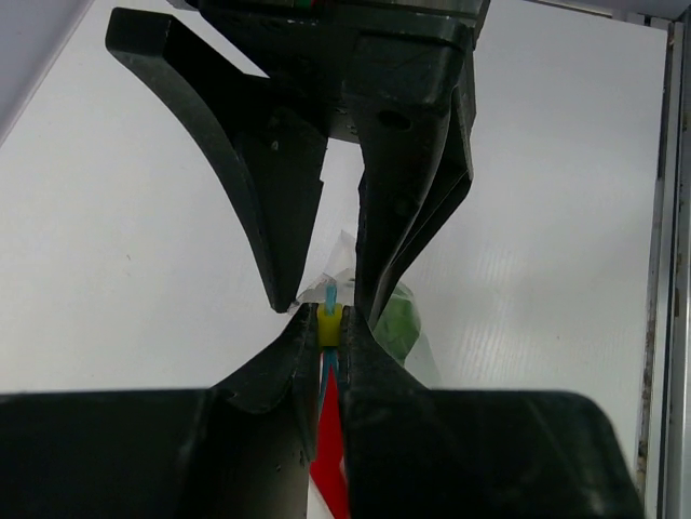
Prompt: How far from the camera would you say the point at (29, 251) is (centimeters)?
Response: 42.0 centimeters

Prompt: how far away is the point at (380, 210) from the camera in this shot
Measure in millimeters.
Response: 128 millimeters

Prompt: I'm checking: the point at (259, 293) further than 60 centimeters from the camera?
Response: No

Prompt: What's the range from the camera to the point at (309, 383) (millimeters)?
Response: 90 millimeters

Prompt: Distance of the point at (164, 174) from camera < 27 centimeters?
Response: No

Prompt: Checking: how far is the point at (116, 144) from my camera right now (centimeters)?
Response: 45.9 centimeters

